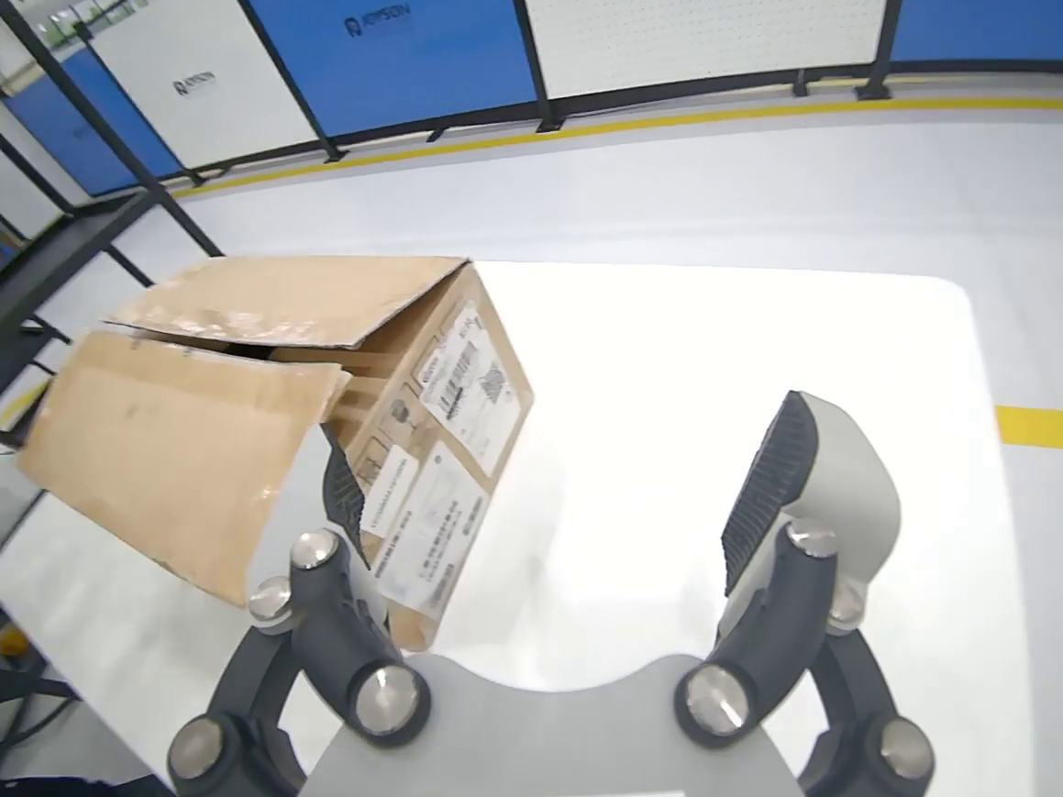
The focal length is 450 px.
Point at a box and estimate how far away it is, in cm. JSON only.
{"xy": [172, 424], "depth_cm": 25.9}
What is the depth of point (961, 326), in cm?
36.4
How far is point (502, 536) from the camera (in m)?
0.350
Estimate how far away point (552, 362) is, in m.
0.445
